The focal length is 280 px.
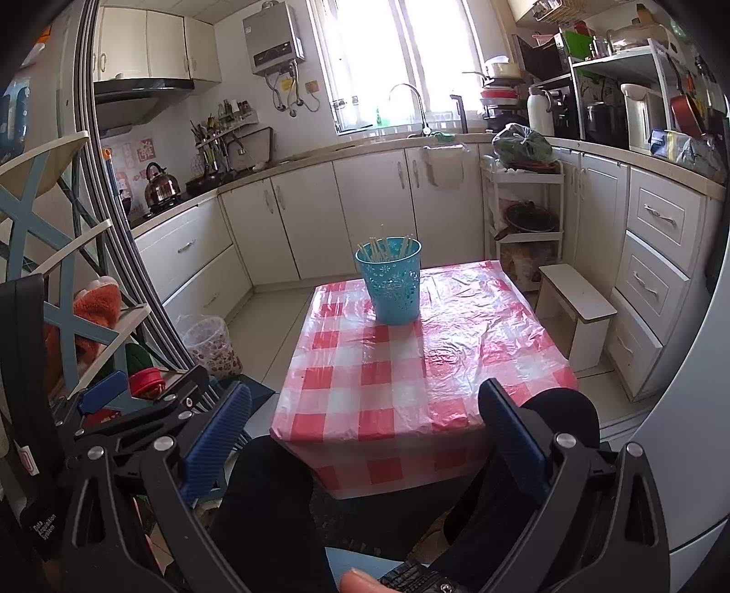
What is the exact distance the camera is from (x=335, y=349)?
0.578 metres

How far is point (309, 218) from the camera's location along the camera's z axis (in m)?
1.501

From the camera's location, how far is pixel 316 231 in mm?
1540

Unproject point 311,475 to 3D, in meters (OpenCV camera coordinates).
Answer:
(-0.100, 0.315, 0.448)

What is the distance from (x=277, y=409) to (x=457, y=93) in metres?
2.047

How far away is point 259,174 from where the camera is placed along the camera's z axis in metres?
1.377

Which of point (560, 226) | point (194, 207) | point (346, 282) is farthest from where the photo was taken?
point (194, 207)

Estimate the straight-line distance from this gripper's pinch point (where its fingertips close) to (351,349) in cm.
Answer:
44.5

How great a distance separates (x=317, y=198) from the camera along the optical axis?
1428 millimetres

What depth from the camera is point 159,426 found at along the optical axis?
0.095m

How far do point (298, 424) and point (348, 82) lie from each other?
2.037m

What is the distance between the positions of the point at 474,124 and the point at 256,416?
2081 millimetres

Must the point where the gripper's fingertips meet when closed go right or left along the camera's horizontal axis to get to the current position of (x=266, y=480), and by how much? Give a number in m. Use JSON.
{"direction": "left", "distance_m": 0.162}

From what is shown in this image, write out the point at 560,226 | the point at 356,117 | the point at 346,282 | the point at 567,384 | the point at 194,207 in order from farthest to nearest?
1. the point at 356,117
2. the point at 194,207
3. the point at 560,226
4. the point at 346,282
5. the point at 567,384

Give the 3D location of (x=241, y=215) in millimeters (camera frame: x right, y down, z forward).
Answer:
(-751, -551, 1533)

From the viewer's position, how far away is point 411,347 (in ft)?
1.774

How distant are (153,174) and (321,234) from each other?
1182 millimetres

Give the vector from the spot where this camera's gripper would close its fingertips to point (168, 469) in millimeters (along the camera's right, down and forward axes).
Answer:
(-58, 11, -73)

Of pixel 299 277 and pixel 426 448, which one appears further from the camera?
pixel 299 277

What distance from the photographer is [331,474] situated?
1.351 feet

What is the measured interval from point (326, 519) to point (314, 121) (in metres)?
2.160

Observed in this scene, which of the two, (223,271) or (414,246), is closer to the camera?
(414,246)

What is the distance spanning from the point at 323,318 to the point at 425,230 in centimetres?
97.2

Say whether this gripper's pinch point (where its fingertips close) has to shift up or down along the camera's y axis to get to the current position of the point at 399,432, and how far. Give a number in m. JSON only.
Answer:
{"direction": "down", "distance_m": 0.150}

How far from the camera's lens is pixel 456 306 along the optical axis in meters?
0.621

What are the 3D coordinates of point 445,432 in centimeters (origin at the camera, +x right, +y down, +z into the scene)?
(11.9, 18.6, 37.1)

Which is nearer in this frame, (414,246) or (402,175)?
(414,246)
